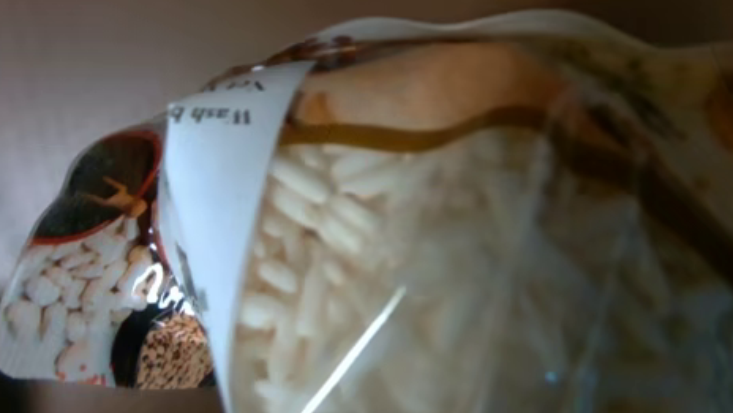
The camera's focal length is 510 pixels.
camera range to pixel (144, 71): 20 cm
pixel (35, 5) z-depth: 19 cm
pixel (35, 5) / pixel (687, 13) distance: 26 cm
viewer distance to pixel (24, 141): 20 cm
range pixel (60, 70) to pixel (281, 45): 8 cm
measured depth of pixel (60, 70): 19 cm
